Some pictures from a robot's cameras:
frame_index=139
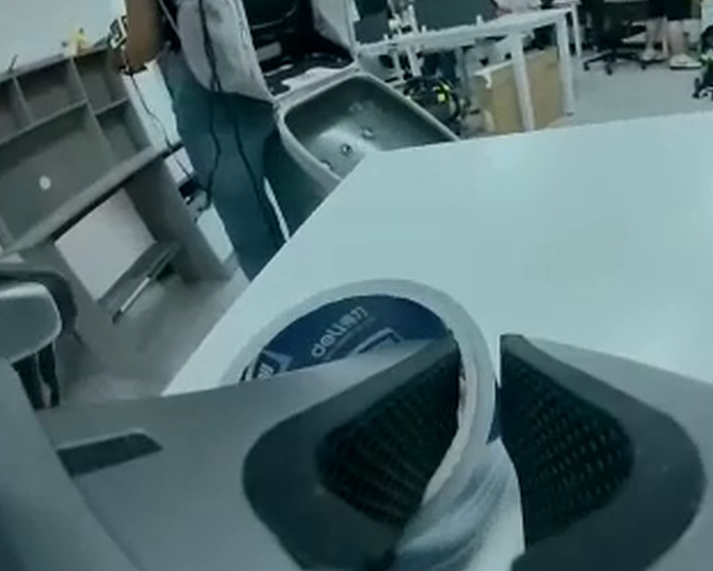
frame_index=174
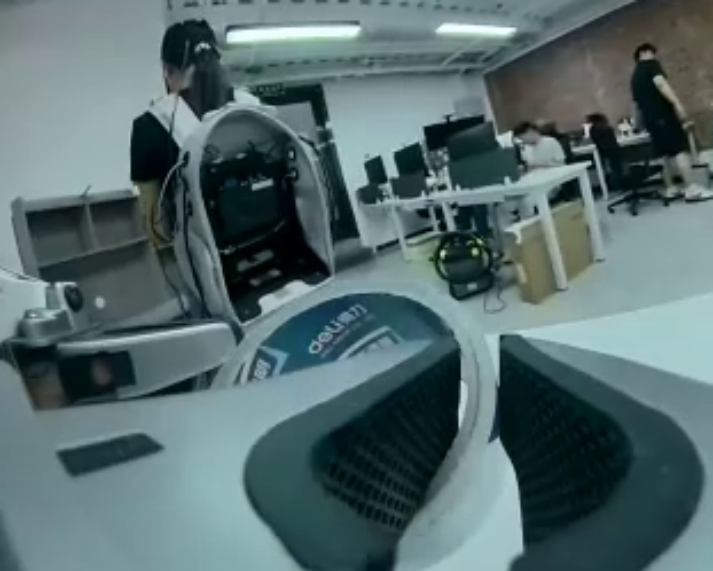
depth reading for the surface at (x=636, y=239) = 216 cm
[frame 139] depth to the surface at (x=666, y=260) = 14 cm
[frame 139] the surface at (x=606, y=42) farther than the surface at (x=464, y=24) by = 44 cm
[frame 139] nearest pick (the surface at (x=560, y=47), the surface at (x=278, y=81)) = the surface at (x=278, y=81)
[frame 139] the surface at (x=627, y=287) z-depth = 15 cm
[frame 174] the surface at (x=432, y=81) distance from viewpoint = 433 cm
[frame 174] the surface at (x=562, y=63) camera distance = 350 cm
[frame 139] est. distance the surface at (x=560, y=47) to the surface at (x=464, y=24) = 67 cm
